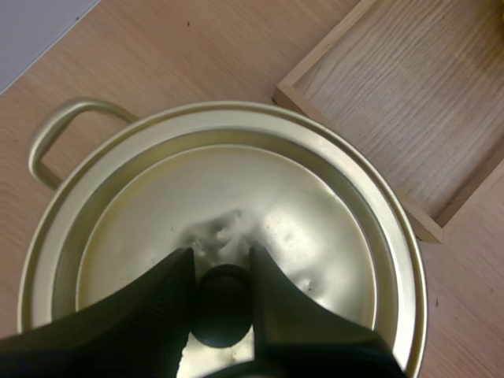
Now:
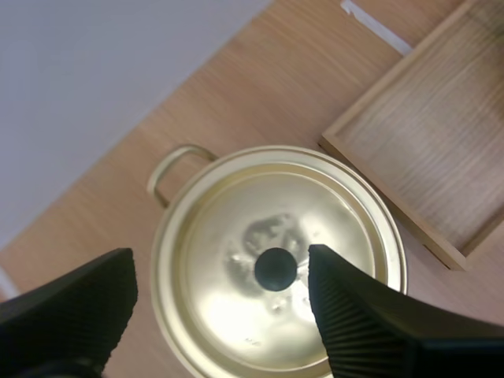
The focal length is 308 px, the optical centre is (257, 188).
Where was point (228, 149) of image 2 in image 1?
[157, 106]
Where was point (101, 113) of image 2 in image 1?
out of view
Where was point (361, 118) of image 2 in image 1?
[323, 65]
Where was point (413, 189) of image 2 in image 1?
[384, 151]
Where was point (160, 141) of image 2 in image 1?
[61, 97]
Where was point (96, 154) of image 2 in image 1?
out of view
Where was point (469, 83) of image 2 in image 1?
[445, 23]
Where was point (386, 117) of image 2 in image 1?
[353, 65]
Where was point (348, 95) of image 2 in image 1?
[307, 37]
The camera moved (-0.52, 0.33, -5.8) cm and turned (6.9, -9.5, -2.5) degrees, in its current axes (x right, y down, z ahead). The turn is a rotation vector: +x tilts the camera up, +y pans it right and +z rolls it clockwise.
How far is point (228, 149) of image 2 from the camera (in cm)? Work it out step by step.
Same point in image 1: (157, 106)
Lens distortion: small
Without the rotation = (157, 106) rotated by (-6.9, 9.5, 2.5) degrees = (215, 144)
Parallax in x = 215 - 228 = -13 px
Pixels from centre = 215 - 257 = -42 px
Depth = (focal length · move right - pixels from centre · move ahead) / parallax = (308 · (-0.52) - (-42) · (-5.8)) / (-13) = (-160.16 - 243.6) / (-13) = -403.76 / (-13) = 31.1 cm
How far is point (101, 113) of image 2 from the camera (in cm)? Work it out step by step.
Same point in image 1: out of view, so can't triangulate
Depth by eye ≈ 33.1 cm
